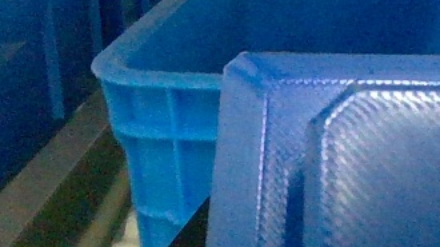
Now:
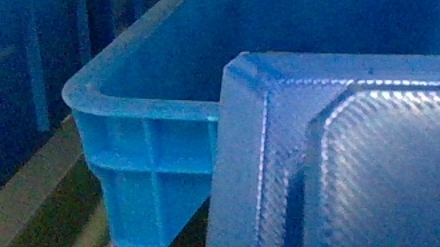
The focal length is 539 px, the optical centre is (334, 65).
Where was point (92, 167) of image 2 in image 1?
[118, 135]
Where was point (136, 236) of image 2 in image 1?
[158, 202]
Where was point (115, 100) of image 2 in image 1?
[140, 73]
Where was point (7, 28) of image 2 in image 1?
[26, 18]
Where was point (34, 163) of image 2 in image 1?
[51, 147]
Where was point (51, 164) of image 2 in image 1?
[67, 148]
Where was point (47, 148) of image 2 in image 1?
[63, 134]
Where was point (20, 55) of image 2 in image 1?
[37, 45]
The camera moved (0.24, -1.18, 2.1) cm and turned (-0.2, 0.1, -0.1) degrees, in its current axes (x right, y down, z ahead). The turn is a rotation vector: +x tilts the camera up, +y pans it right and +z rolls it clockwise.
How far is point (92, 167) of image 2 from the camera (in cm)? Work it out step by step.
In image 1: (118, 135)
Lens distortion: small
Without the rotation = (118, 135) rotated by (0.2, -0.1, 0.1) degrees = (117, 133)
Disparity in y = 133 - 167 = -34 px
Pixels from centre = 133 - 65 = 68 px
Depth = (focal length · move down - pixels from centre · move ahead) / disparity = (539 · (-1.18) - 68 · 2.1) / (-34) = (-636.02 - 142.8) / (-34) = -778.82 / (-34) = 22.9 cm
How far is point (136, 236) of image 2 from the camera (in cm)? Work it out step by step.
In image 1: (158, 202)
Lens distortion: small
Without the rotation = (158, 202) rotated by (0.2, -0.1, 0.1) degrees = (157, 200)
Disparity in y = 200 - 236 = -36 px
Pixels from centre = 200 - 65 = 135 px
Depth = (focal length · move down - pixels from centre · move ahead) / disparity = (539 · (-1.18) - 135 · 2.1) / (-36) = (-636.02 - 283.5) / (-36) = -919.52 / (-36) = 25.5 cm
